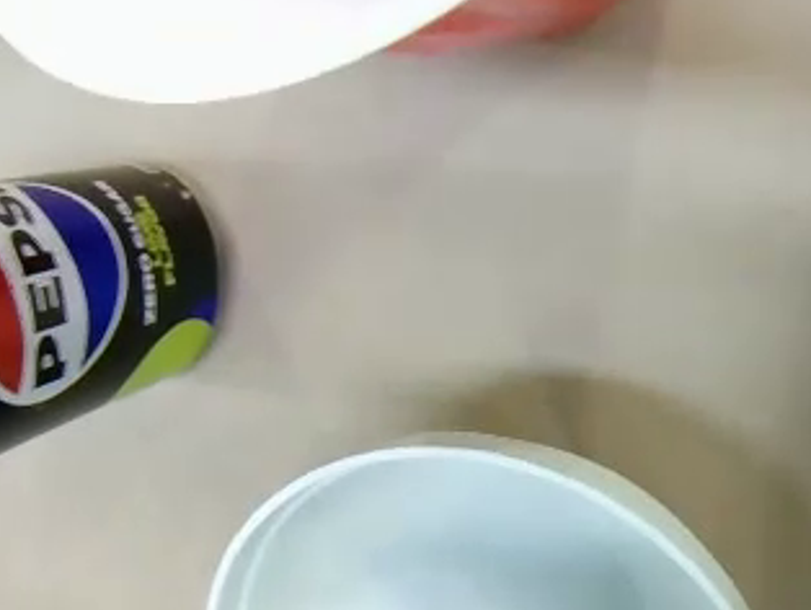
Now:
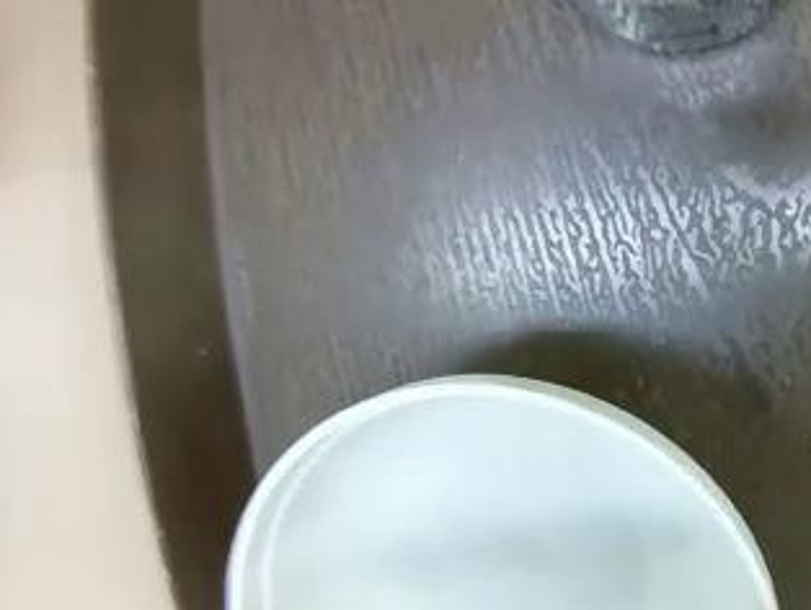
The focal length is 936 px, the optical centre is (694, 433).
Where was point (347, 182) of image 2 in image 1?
out of view
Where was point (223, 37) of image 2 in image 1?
out of view
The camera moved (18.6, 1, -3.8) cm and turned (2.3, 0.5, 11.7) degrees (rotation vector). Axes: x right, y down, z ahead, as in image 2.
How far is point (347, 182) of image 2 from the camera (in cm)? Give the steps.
In image 1: out of view, so can't triangulate
Depth by eye ≈ 20.1 cm
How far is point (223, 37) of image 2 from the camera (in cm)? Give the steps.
In image 1: out of view, so can't triangulate
Depth by eye ≈ 19.3 cm
